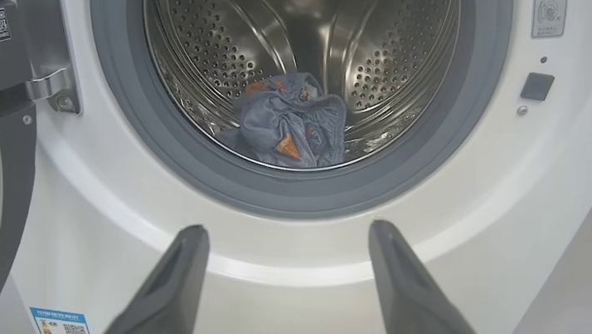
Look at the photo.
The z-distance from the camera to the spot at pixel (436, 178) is 37.4 cm.
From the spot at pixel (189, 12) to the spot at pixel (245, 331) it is 44.1 cm.
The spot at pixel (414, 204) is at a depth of 39.0 cm.
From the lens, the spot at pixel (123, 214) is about 39.1 cm away.
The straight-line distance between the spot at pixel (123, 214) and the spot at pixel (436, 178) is 30.1 cm.
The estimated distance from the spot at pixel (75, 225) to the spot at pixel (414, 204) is 33.0 cm.
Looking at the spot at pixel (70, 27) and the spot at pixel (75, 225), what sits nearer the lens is the spot at pixel (70, 27).
